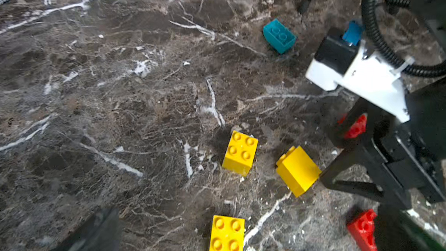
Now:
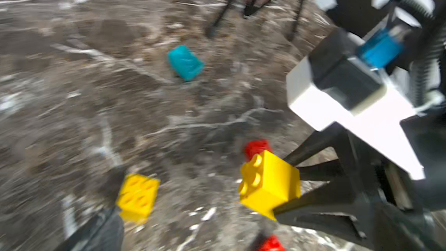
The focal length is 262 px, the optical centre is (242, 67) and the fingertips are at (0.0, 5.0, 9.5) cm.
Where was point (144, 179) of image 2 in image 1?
[246, 137]
